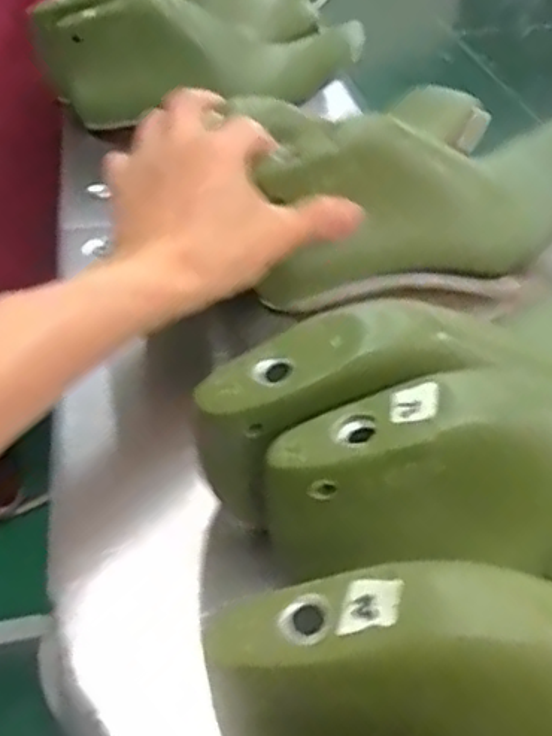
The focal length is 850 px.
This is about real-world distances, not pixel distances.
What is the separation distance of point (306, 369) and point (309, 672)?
118mm

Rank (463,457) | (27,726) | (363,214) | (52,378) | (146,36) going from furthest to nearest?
(27,726) → (146,36) → (363,214) → (52,378) → (463,457)

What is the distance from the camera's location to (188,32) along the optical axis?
62.6 cm

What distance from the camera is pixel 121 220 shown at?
0.429 m

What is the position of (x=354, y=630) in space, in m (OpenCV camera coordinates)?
(0.021, 0.071, 0.234)

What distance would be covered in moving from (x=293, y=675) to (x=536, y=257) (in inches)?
13.31

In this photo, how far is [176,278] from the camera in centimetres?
38.9

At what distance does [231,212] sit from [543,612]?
0.820 ft

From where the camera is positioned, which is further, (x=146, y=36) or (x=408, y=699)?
(x=146, y=36)

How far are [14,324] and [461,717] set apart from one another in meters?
0.207

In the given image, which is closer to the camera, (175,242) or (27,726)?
(175,242)

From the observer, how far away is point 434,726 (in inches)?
9.05

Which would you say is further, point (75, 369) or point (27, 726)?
point (27, 726)

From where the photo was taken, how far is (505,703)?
229 mm

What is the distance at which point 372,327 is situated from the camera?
12.73 inches

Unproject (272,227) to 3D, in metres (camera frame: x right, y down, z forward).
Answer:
(-0.002, -0.072, 0.428)

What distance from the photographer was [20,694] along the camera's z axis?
102.6cm

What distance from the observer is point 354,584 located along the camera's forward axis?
9.59 inches

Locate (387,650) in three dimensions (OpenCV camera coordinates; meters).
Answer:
(0.030, 0.075, 0.230)

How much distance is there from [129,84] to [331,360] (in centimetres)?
41.5

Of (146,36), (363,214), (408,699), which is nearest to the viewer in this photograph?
(408,699)

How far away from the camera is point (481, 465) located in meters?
0.291

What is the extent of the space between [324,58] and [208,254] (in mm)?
299
